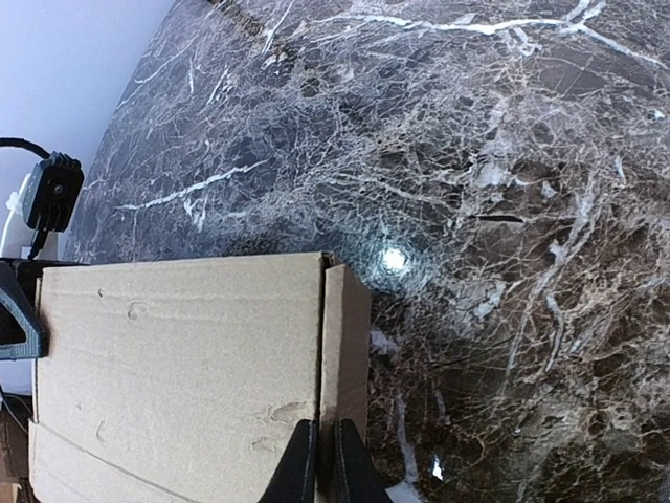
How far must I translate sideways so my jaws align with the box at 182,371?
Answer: For the box at 182,371: 52 mm to the left.
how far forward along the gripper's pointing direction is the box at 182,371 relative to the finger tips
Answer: It's 26 mm.
